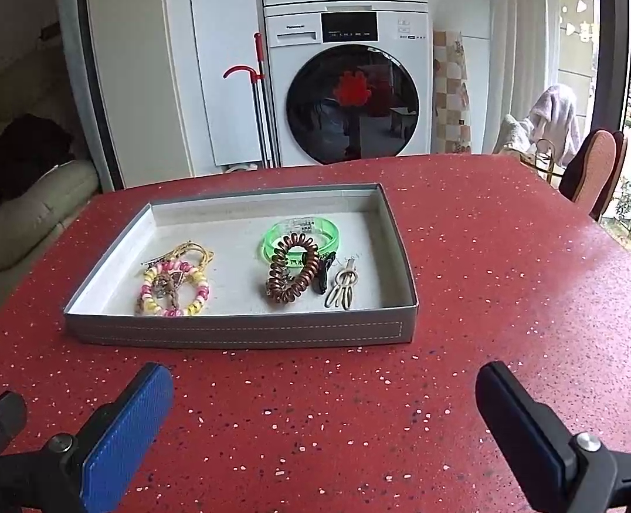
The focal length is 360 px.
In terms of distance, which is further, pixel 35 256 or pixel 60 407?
pixel 35 256

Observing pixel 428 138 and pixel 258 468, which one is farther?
pixel 428 138

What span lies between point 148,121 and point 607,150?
1.27m

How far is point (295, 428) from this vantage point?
20.5 centimetres

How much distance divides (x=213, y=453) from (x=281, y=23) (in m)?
1.28

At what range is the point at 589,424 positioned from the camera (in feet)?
0.56

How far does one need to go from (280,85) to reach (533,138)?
2.835 ft

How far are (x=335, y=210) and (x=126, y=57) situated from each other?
910 millimetres

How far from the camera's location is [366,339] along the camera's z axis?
0.25 m

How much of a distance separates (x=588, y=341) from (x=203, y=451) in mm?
299

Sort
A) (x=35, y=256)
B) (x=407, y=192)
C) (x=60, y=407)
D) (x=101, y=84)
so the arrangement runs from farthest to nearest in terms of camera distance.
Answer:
1. (x=101, y=84)
2. (x=35, y=256)
3. (x=407, y=192)
4. (x=60, y=407)

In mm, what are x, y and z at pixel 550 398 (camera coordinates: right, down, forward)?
(161, 97, 194)

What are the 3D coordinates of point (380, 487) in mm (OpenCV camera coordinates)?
(35, 127, 168)

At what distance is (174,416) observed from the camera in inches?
8.47

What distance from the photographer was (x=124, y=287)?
1.099 ft

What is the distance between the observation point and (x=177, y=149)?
1.04 meters

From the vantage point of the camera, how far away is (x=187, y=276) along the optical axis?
0.33 metres

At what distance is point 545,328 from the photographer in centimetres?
24.7

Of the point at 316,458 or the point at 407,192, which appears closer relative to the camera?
the point at 316,458

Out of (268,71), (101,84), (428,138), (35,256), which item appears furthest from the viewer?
(428,138)

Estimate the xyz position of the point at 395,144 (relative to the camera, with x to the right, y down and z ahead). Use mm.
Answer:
(311, -439, 1339)

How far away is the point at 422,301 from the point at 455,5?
57.14 inches

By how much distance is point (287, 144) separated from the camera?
1.33 m
